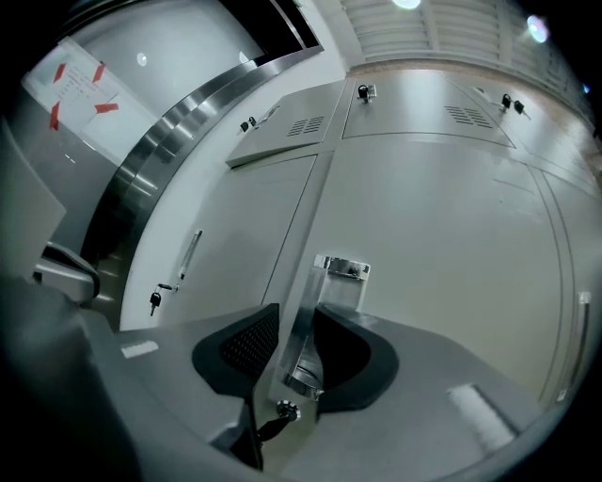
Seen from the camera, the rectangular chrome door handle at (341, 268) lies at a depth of 11.4 cm.
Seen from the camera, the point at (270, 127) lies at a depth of 31.4 cm.
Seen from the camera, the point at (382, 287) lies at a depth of 9.1 cm.
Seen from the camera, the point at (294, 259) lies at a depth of 13.6 cm.
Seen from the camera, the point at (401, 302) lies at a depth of 8.1 cm.
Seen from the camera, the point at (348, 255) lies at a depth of 11.3 cm.
